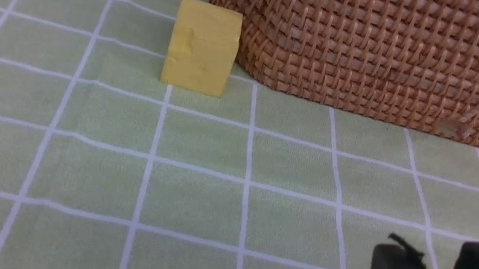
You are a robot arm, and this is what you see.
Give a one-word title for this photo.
Tabletop
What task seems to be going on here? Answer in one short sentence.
A gripper seems to be moving around a table, perhaps to pick up the yellow block.
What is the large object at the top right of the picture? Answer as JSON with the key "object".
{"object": "brown woven basket"}
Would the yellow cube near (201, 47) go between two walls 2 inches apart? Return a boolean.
True
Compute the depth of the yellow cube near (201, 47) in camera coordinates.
10.7 inches.
